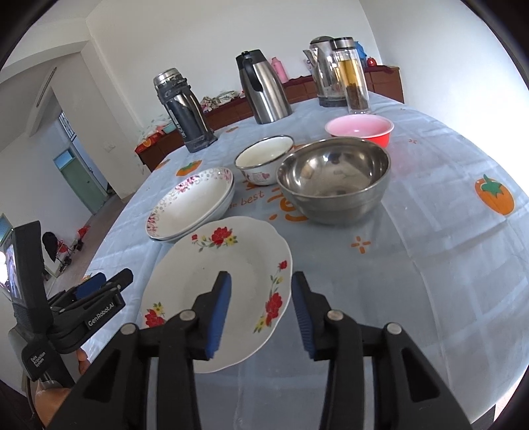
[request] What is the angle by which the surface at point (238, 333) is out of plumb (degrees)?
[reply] 58
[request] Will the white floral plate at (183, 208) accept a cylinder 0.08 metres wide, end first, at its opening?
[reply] Yes
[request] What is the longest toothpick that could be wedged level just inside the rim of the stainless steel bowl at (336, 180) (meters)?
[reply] 0.12
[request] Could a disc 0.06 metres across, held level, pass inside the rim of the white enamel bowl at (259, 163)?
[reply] Yes
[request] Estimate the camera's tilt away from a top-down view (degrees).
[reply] 53
